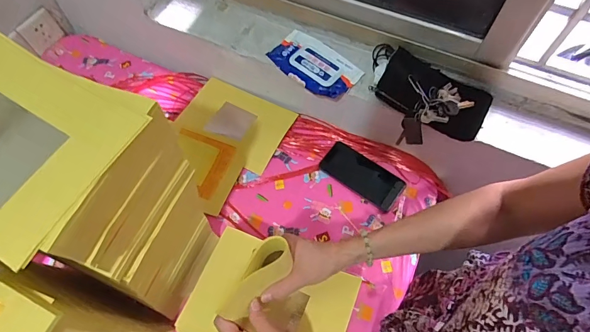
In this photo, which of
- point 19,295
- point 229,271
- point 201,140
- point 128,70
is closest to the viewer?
point 19,295

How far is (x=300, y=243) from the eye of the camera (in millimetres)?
485

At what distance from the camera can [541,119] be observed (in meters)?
0.63

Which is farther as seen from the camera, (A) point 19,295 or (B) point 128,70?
(B) point 128,70

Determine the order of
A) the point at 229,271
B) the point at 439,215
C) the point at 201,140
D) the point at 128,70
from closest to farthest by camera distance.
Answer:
1. the point at 439,215
2. the point at 229,271
3. the point at 201,140
4. the point at 128,70

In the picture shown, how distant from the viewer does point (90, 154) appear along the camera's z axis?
34.4cm

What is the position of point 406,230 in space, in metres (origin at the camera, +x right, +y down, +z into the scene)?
(0.142, 0.082, 0.469)

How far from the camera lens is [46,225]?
31.1 centimetres

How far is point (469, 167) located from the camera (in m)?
0.69

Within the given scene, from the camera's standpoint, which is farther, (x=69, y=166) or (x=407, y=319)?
(x=407, y=319)

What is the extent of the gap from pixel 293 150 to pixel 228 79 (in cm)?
23.1

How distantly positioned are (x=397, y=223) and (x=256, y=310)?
0.21 meters

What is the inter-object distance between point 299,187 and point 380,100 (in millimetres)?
231

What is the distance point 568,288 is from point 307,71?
0.55 meters

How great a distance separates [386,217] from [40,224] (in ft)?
1.83

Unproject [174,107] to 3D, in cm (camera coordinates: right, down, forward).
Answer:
(-27.7, -13.4, 84.5)

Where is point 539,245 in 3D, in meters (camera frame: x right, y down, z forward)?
(0.170, 0.055, 0.256)

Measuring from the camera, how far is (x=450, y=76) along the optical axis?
66.2 centimetres

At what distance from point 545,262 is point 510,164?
453 millimetres

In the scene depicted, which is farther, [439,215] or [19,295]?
[439,215]

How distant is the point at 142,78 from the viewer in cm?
87.6

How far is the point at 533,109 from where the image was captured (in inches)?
24.83

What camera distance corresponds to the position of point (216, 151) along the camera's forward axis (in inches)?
30.17
